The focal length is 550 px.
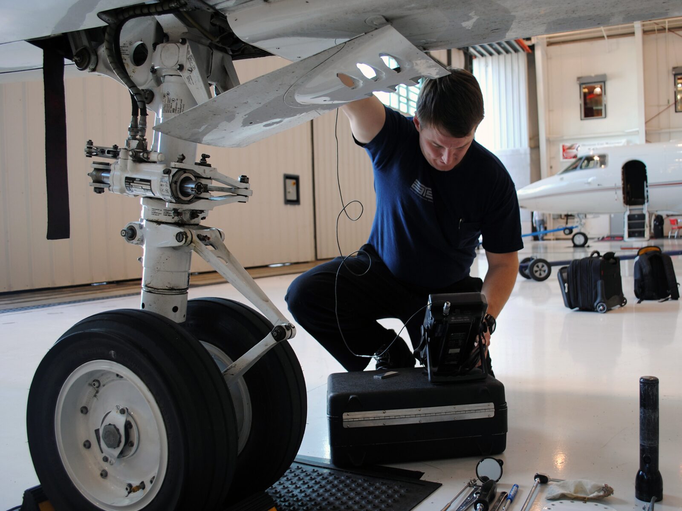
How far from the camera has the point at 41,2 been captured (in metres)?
1.17

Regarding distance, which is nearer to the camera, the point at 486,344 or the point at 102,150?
the point at 102,150

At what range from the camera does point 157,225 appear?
1231 mm

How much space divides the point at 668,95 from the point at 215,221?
50.9 feet

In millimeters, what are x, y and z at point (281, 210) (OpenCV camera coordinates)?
(-1024, -780, 9594)

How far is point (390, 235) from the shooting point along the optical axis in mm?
2047

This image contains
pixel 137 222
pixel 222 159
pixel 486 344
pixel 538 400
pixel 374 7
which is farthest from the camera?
pixel 222 159

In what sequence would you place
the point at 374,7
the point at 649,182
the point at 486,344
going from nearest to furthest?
the point at 374,7 < the point at 486,344 < the point at 649,182

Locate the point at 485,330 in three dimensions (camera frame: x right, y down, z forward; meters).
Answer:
(0.42, 0.22, 1.59)

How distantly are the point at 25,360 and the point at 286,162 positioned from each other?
286 inches

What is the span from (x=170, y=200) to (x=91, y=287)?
582cm

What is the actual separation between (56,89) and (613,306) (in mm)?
4104

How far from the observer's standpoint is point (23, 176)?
19.4 ft

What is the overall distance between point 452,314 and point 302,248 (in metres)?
8.71

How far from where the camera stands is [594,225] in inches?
714

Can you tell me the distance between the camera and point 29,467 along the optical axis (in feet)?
5.10

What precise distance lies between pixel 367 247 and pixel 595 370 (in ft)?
3.97

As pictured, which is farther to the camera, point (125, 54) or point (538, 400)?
point (538, 400)

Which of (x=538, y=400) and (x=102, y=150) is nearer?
(x=102, y=150)

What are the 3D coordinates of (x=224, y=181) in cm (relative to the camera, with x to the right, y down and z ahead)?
(-27, -17, 129)

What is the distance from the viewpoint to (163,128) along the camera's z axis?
3.90 ft

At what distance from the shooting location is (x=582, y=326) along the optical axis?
367 cm

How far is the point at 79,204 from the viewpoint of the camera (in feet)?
21.2
